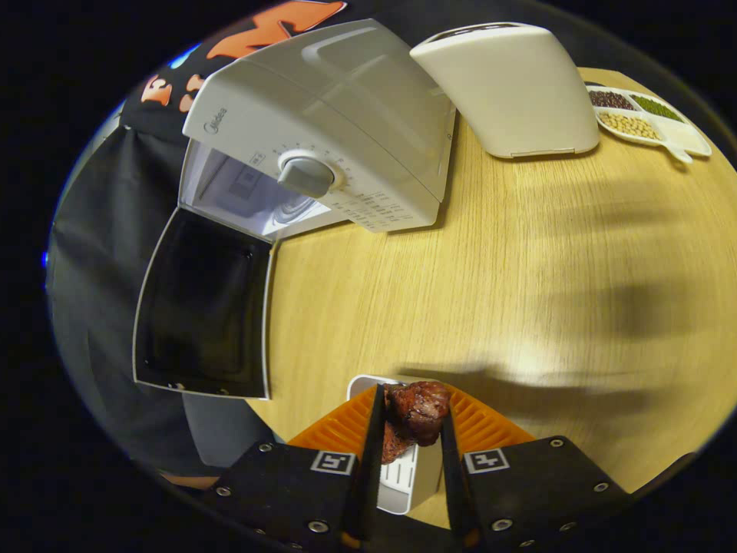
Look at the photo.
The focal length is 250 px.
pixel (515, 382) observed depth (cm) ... 14.9
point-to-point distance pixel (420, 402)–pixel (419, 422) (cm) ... 1.2
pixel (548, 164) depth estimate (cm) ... 16.3
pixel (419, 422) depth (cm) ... 9.9
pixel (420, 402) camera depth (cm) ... 10.6
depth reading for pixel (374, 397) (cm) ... 12.2
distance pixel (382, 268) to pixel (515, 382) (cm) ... 18.2
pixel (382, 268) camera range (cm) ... 26.9
